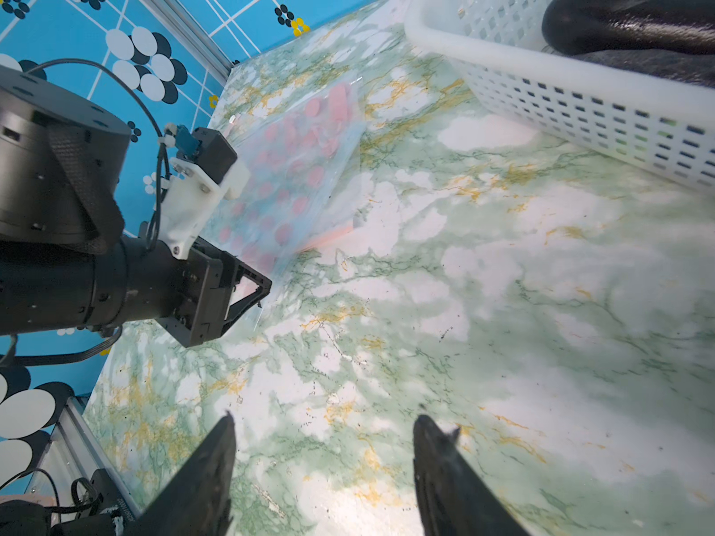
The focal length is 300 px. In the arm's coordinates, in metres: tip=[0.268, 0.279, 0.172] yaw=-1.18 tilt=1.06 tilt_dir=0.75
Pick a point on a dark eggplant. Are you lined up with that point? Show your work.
Dark eggplant: at (586, 27)
Spot straight below the gripper: (437, 434)
Offset right in the image ≈ 0.159 m
Offset up in the image ≈ 0.247 m
Image right, in the arm's axes = (cos(yaw), sin(yaw)) = (cos(-1.18), sin(-1.18)) = (0.381, -0.925)
Image up, in the arm's axes = (-sin(yaw), cos(yaw)) = (0.925, 0.381)
Move = offset right · image right + offset up · image up = 0.159 · (0.381, -0.925) + 0.247 · (0.925, 0.381) = (0.289, -0.053) m
Goal = tip + move = (0.268, 0.279) + (0.289, -0.053) = (0.557, 0.226) m
Distance to move = √(0.289² + (-0.053)²) = 0.294 m
Lined up (within 0.02 m)? 0.294 ≥ 0.02, so no
